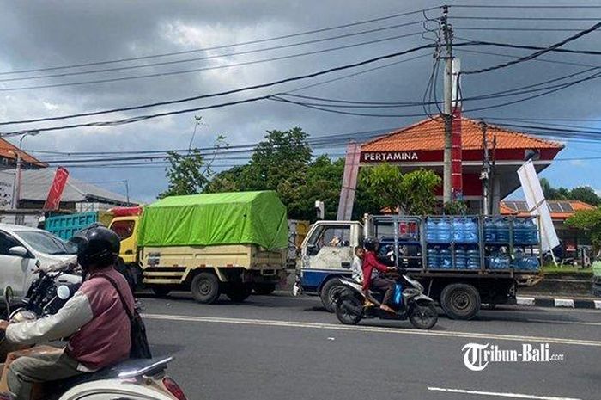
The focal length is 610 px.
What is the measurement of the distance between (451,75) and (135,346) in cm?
1694

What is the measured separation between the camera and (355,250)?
12391 millimetres

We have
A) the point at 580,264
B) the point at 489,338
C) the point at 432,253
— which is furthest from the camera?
the point at 580,264

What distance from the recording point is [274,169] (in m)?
33.8

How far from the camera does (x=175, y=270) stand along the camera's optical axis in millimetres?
15203

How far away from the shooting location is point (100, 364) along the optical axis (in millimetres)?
3449

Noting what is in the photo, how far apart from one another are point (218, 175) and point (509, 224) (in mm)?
21778

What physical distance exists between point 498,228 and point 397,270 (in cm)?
273

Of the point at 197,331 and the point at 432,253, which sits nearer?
the point at 197,331

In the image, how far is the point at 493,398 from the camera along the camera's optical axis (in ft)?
20.2

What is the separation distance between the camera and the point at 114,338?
3.47 meters

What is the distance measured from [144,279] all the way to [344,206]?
6910 millimetres

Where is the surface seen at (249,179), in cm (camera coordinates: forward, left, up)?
(3484, 289, 117)

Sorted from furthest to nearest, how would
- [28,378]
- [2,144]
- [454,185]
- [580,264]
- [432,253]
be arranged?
[2,144] > [580,264] > [454,185] > [432,253] > [28,378]

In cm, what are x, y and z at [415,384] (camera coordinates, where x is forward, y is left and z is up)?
(673, -126, -201)

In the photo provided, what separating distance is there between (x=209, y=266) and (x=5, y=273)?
4986 mm

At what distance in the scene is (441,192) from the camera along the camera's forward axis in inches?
1033

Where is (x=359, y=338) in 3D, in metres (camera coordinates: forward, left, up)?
(9.61, -0.92, -2.16)

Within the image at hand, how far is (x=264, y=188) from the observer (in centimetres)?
3362

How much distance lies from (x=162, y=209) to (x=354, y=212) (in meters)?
16.1

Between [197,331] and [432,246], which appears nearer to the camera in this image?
[197,331]

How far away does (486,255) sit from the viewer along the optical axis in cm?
1266

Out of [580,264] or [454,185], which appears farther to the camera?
[580,264]
